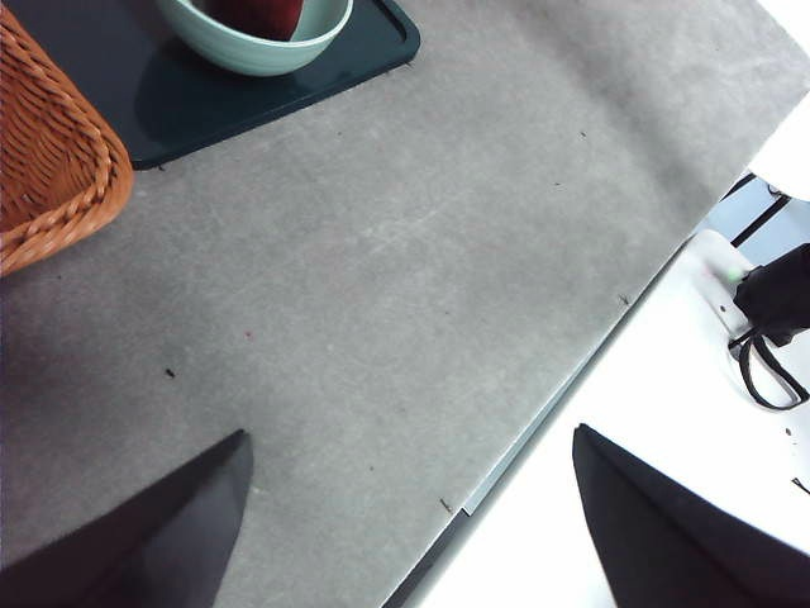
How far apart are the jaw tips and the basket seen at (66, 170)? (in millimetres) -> 232 mm
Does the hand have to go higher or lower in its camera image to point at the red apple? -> up
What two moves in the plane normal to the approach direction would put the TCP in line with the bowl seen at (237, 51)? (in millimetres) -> left: 99 mm / up: 91 mm
